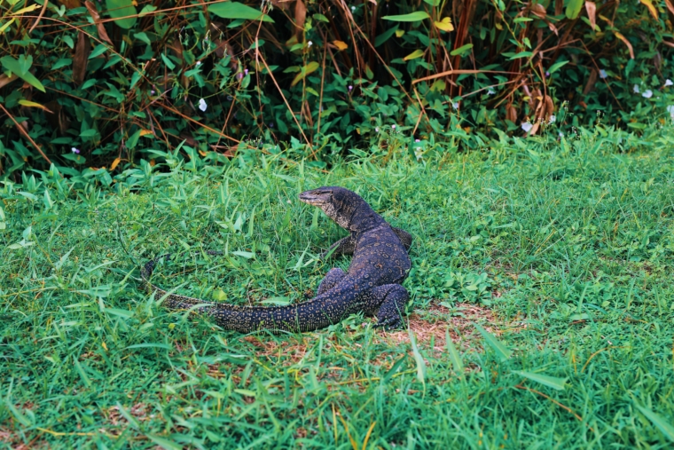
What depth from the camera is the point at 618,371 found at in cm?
291

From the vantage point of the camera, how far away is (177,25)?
549cm

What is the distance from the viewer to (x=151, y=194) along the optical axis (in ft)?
16.2

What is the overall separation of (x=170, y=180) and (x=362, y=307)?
219cm

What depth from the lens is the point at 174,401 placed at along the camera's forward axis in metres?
2.78

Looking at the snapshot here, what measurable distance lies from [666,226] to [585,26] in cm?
315

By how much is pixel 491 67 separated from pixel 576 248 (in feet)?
9.92

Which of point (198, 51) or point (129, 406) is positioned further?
point (198, 51)

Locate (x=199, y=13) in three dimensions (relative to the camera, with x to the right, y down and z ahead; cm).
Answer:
(-119, -182, 556)

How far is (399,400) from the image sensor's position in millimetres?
2686

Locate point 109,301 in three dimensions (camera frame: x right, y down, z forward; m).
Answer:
(-1.24, 0.42, 3.51)

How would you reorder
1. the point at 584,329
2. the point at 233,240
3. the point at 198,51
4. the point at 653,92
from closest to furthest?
the point at 584,329, the point at 233,240, the point at 198,51, the point at 653,92

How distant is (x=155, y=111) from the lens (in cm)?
565

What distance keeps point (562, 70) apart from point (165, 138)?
4.31m

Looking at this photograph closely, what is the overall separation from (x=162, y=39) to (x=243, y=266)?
263cm

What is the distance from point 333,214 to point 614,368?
7.05ft

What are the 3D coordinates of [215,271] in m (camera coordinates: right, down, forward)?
(-0.75, 0.28, 3.97)

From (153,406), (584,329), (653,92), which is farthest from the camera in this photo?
(653,92)

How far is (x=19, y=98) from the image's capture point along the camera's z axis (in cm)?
523

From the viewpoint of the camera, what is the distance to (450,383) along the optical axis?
2822mm

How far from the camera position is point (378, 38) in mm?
6258

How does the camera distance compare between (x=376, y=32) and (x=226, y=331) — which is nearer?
(x=226, y=331)

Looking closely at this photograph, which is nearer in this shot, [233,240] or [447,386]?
[447,386]
